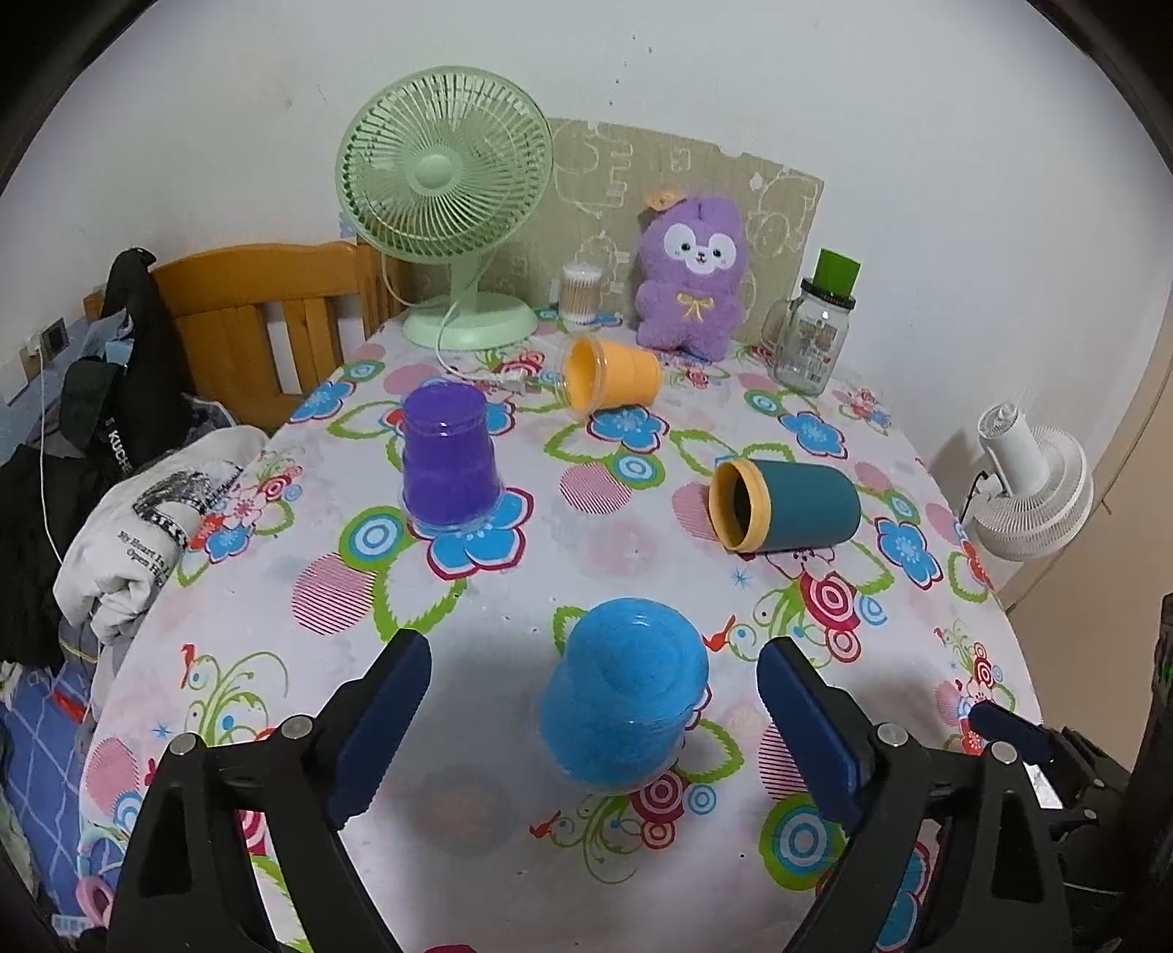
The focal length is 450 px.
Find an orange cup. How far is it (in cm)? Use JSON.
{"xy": [609, 374], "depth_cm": 36.6}
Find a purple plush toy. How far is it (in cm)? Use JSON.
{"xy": [693, 279], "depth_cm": 48.0}
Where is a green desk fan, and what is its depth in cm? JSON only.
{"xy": [448, 199], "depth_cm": 33.1}
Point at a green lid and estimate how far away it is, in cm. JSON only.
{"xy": [837, 273], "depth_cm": 41.5}
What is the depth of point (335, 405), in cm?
38.2
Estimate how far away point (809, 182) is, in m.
0.444
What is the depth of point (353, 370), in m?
0.431
